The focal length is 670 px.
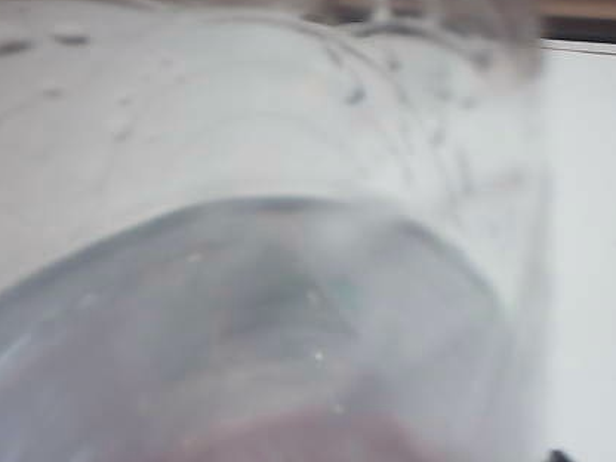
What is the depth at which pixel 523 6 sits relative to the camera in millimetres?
523

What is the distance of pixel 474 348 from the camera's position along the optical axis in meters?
0.245

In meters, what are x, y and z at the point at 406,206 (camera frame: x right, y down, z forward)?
(0.048, -0.012, 0.327)

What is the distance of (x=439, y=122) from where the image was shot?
395mm

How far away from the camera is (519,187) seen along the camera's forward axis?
0.320m

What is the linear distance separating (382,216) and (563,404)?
0.136m

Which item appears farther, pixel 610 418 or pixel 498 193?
pixel 498 193

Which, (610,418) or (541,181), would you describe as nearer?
(610,418)

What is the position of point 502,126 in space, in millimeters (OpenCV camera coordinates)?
(111, -60, 377)

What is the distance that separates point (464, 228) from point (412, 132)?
0.102 metres

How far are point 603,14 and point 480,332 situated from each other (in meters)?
0.357

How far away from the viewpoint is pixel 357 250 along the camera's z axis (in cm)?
30.3

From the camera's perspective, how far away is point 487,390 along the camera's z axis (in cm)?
22.8

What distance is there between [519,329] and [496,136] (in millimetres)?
160

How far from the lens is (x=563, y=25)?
48.5cm

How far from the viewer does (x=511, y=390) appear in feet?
0.718
